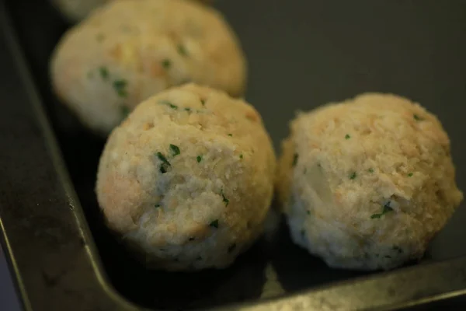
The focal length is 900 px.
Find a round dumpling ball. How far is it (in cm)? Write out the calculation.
Location: (367, 182)
Opposite edges: (286, 213), (448, 149)
Apparent size = √((448 - 286)² + (213 - 149)²) = 174 px
True size ≈ 5.8 cm
Distance from the camera = focal length · true size / apparent size = 900 · 5.8 / 174 = 30.0 cm
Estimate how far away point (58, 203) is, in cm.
29.1
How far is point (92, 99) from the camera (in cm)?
34.1
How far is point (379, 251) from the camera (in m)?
0.296
